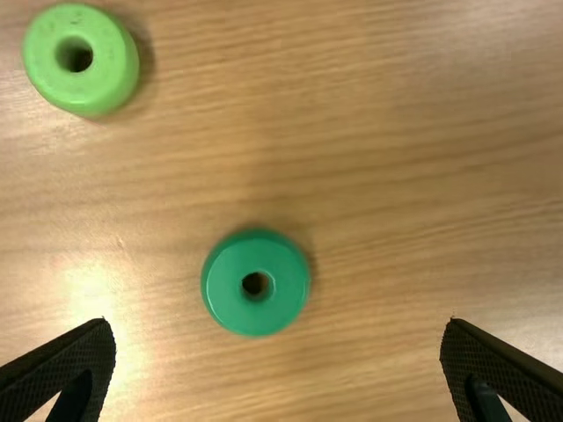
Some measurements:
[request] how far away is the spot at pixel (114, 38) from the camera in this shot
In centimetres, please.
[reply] The spot at pixel (114, 38) sits about 16.3 centimetres away.
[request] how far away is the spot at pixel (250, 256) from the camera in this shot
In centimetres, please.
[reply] The spot at pixel (250, 256) sits about 17.4 centimetres away.
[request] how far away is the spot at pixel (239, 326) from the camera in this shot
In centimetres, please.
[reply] The spot at pixel (239, 326) sits about 17.5 centimetres away.
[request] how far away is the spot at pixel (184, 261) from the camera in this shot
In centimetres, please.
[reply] The spot at pixel (184, 261) sits about 19.2 centimetres away.
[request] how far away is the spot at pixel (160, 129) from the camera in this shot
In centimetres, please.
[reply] The spot at pixel (160, 129) sits about 18.7 centimetres away.
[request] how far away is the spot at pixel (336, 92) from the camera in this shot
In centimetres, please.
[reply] The spot at pixel (336, 92) sits about 19.4 centimetres away.
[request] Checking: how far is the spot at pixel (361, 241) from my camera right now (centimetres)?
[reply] The spot at pixel (361, 241) sits about 20.0 centimetres away.
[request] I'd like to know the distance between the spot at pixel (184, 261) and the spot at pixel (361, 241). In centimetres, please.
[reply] That's roughly 10.2 centimetres.
